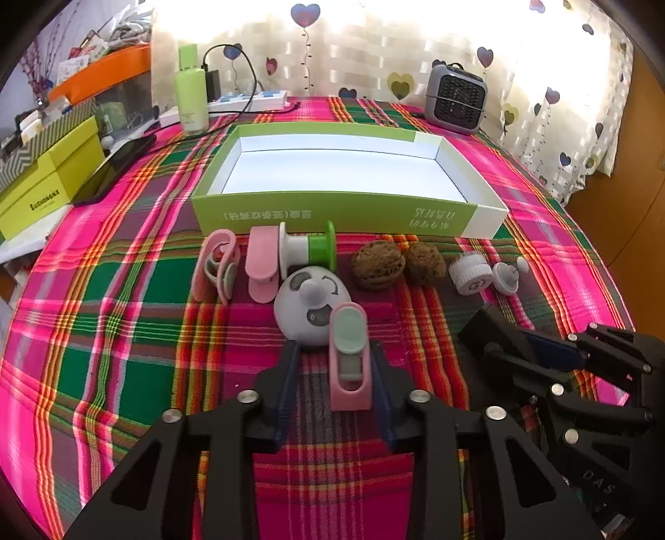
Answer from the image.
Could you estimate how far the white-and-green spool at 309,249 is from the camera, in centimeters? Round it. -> It's roughly 14 cm from the lens.
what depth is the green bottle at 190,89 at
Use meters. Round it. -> Its depth is about 0.24 m.
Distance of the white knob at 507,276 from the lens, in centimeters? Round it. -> Close to 15 cm.
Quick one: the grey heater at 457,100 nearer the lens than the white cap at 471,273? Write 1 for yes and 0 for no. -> 0
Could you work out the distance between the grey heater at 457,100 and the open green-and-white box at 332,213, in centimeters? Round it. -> Roughly 40 cm.
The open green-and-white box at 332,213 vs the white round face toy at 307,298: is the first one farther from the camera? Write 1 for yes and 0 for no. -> 1
